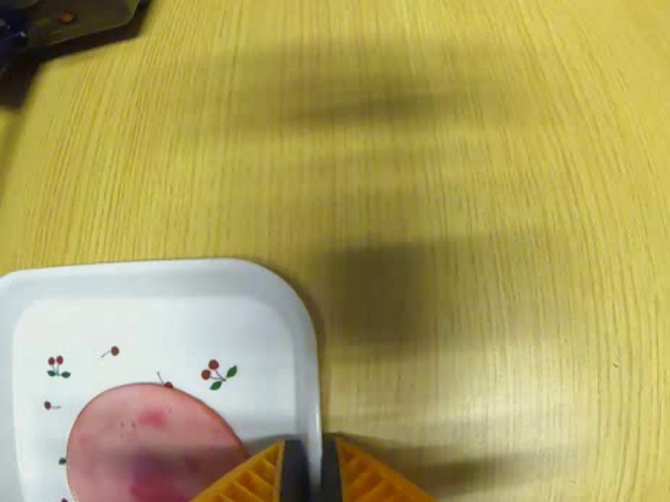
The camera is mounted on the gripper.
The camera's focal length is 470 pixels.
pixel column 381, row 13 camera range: 19.6 centimeters
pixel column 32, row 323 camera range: 17.5 centimeters
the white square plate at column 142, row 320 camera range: 17.0 centimeters
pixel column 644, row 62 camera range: 17.9 centimeters
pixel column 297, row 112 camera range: 18.9 centimeters
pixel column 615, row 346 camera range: 15.2 centimeters
